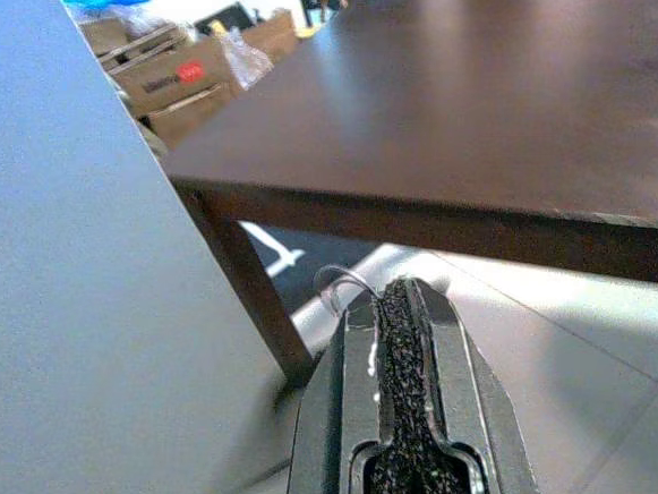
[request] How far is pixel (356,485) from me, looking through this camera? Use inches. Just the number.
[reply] 2.4
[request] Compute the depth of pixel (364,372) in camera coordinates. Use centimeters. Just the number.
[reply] 7.5
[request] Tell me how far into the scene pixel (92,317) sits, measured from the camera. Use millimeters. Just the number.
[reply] 341
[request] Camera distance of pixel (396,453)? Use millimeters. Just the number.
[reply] 66
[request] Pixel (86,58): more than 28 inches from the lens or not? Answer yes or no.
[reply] no
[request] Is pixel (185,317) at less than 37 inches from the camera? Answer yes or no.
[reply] yes
